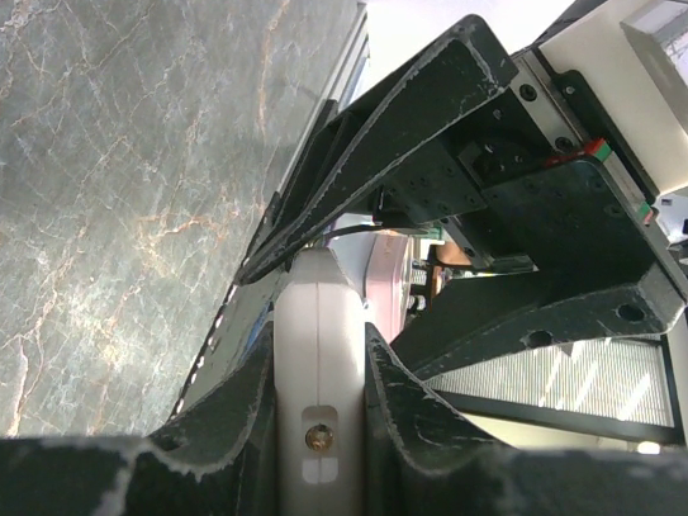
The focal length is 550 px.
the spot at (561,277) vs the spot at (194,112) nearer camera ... the spot at (561,277)
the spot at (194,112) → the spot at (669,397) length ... 482.6 cm
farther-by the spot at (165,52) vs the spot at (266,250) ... 8.3 cm
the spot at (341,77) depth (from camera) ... 64.4 cm
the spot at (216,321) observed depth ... 38.0 cm
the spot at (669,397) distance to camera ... 423.2 cm
